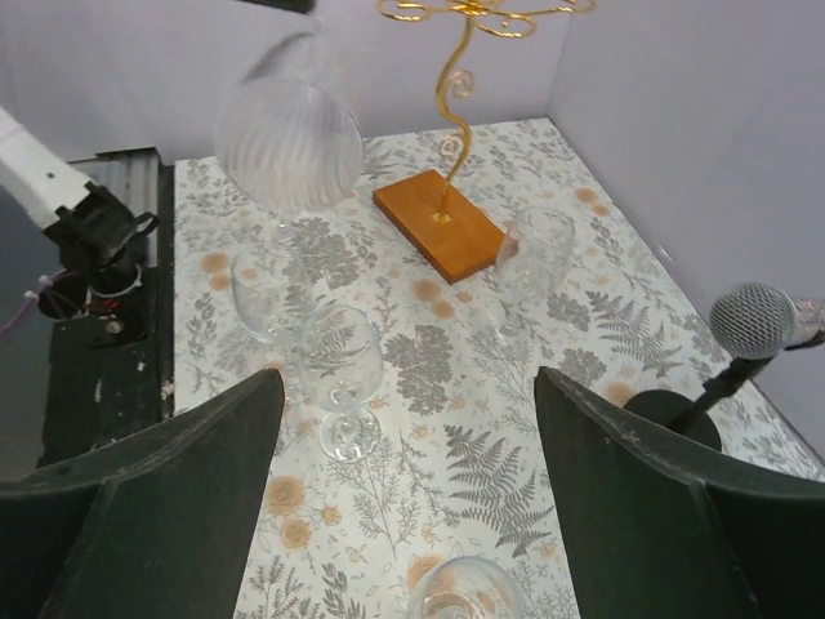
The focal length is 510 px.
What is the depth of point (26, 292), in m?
0.671
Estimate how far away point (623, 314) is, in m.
0.705
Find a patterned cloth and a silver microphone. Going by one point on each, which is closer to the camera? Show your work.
Patterned cloth: pixel (454, 484), depth: about 54.6 cm
Silver microphone: pixel (757, 321), depth: about 32.8 cm
Depths: 32.8 < 54.6
Closer: silver microphone
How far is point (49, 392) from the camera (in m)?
0.585
